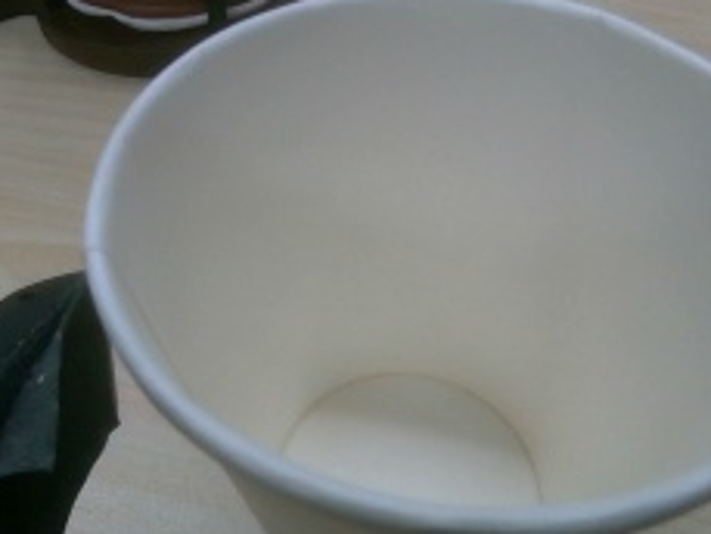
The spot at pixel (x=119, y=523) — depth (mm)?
134
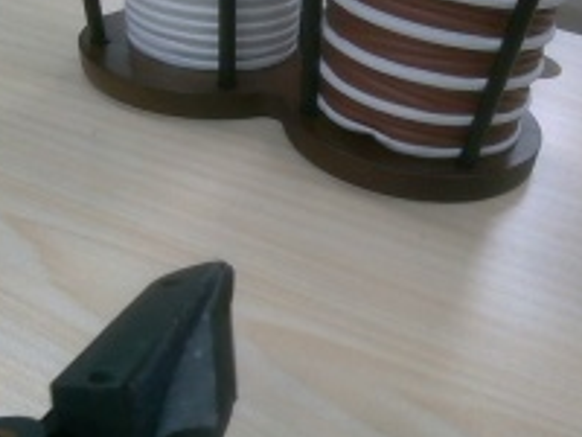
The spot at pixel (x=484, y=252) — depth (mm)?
205
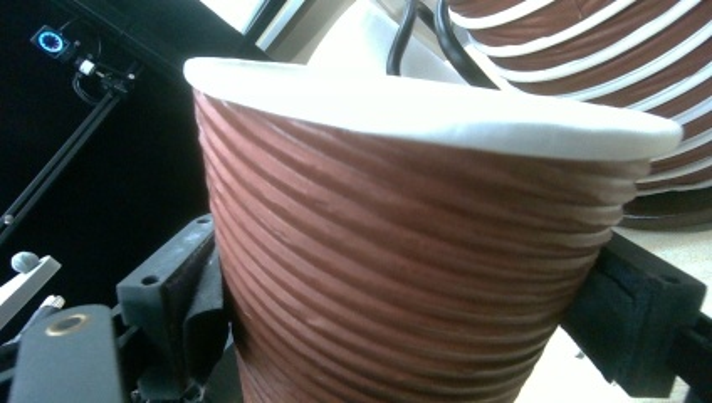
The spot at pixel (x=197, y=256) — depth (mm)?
71
